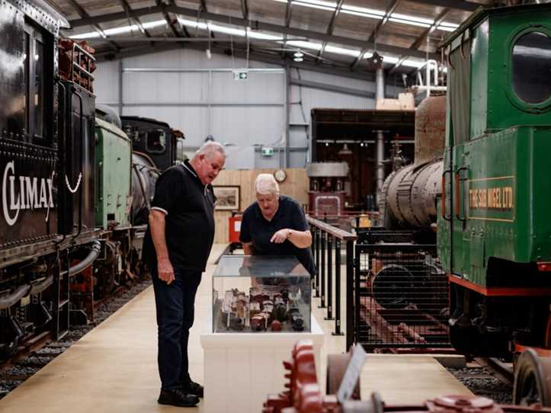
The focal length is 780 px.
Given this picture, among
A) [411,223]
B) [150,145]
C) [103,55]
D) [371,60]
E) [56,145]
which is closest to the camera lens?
[56,145]

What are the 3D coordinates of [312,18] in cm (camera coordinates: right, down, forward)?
(118, -596, 2465)

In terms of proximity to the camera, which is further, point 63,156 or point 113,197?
point 113,197

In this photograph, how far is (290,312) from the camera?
16.1 feet

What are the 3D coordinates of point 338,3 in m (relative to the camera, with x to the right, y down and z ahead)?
(1.76, -5.64, 21.61)

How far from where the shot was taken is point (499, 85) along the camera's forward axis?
582cm

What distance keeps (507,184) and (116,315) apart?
675 cm

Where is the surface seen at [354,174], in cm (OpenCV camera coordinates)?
(335, -137, 3291)

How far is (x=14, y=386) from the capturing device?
6.44m

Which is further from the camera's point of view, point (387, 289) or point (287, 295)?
point (387, 289)

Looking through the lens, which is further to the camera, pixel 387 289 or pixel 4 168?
pixel 387 289

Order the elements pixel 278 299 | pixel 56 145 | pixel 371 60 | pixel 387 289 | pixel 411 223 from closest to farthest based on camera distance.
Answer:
pixel 278 299 < pixel 56 145 < pixel 387 289 < pixel 411 223 < pixel 371 60

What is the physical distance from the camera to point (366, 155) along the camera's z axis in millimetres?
33040

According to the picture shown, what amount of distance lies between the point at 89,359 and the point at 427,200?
5.36 m

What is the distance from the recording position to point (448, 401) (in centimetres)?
264

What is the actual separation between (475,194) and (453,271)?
3.37 feet

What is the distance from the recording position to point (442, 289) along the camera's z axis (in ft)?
32.2

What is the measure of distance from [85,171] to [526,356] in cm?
591

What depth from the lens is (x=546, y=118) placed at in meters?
5.80

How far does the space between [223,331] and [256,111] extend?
28325mm

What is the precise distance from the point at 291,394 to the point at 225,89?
30123mm

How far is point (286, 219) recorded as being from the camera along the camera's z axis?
5955 mm

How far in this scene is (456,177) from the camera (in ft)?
21.9
